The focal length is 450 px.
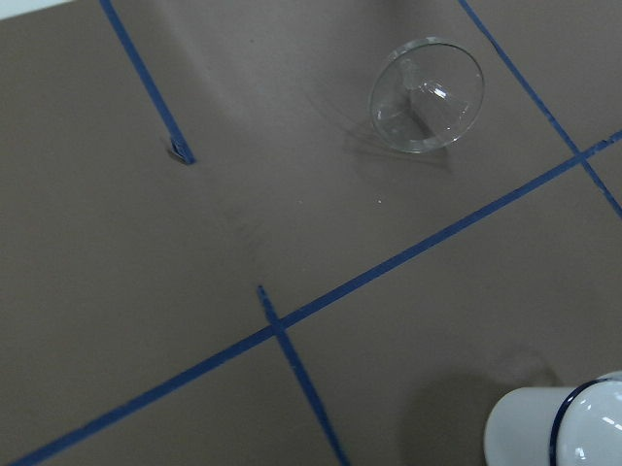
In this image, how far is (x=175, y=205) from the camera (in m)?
0.413

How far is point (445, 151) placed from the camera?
1.599 ft

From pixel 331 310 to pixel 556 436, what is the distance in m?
0.195

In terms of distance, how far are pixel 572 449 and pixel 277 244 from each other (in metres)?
0.276

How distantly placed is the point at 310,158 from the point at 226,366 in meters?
0.214

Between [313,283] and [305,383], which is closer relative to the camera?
[305,383]

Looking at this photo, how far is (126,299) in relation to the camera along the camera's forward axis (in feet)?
1.245

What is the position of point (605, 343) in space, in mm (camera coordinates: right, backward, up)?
(297, -453, -109)

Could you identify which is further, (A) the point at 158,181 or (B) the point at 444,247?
(B) the point at 444,247

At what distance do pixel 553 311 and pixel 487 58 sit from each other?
303 millimetres

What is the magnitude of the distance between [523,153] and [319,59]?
25.1 cm

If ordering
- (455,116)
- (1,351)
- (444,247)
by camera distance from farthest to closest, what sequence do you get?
(455,116) > (444,247) > (1,351)

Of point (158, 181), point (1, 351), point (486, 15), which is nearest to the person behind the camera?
point (1, 351)

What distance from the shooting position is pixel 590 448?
11.94 inches

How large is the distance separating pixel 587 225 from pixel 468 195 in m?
0.141

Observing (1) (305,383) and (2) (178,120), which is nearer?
(1) (305,383)

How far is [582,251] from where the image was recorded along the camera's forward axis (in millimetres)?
481

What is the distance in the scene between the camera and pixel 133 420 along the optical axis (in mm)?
353

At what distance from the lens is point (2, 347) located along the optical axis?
352 millimetres

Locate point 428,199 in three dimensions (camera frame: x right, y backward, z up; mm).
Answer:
(121, -465, 37)

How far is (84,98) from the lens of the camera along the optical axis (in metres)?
0.428

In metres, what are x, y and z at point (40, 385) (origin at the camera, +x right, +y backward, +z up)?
(-0.210, -0.348, -0.117)

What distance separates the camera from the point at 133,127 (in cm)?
42.8
